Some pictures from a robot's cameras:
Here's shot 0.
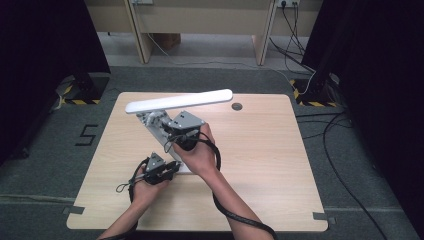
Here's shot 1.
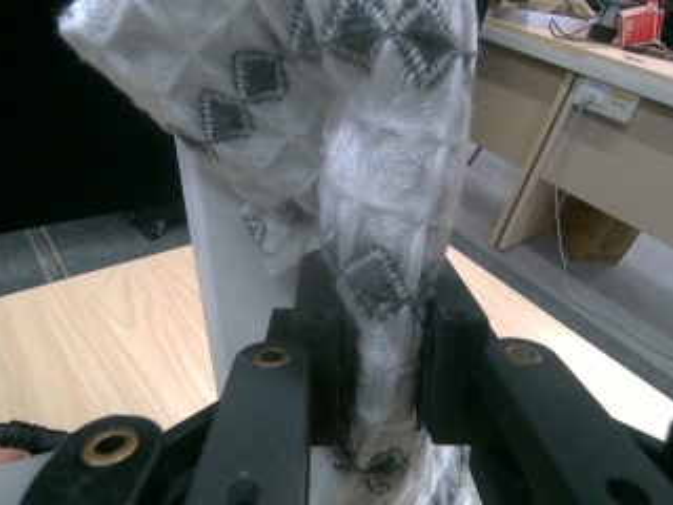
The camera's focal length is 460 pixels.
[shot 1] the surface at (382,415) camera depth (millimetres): 79
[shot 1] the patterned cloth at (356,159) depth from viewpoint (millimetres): 71
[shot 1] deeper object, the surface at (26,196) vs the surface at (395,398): surface at (26,196)
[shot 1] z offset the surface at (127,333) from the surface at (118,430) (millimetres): 302
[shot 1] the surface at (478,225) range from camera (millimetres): 1953
